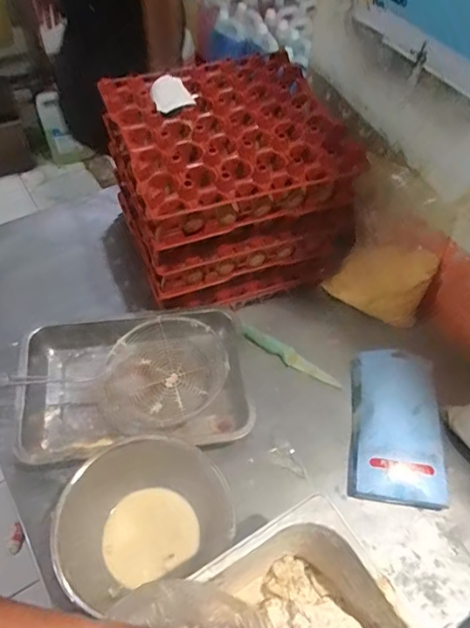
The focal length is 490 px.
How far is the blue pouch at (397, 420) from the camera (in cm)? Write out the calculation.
Edge pixels: (402, 350), (397, 504)
True size ≈ 20.8 cm
Size in pixels = sqrt((402 - 397)^2 + (504 - 350)^2) = 154 px
Depth = focal length * true size / size in pixels = 490 * 20.8 / 154 = 66.2 cm
